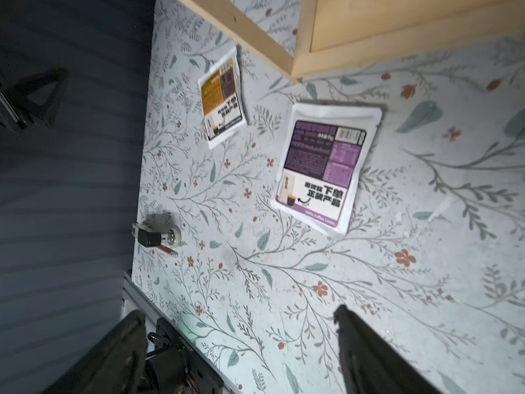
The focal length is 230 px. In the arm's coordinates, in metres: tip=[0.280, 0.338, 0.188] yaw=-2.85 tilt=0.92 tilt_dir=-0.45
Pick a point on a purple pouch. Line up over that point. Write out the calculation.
Purple pouch: pixel (323, 160)
Where the gripper would land: (371, 264)
Gap right in the picture: about -0.037 m
Gap up in the picture: about 0.098 m
Picture right, in the arm's axes = (cos(yaw), sin(yaw)) = (cos(-2.85), sin(-2.85)) = (-0.958, -0.287)
Picture up, in the arm's axes = (-sin(yaw), cos(yaw)) = (0.287, -0.958)
Move = gap right * picture right + gap up * picture up = -0.037 * (-0.958, -0.287) + 0.098 * (0.287, -0.958) = (0.064, -0.083) m
New position = tip + move = (0.280, 0.338) + (0.064, -0.083) = (0.344, 0.255) m
Distance to move = sqrt(0.064^2 + (-0.083)^2) = 0.105 m
Already lined up (within 0.02 m)? 0.105 >= 0.02, so no
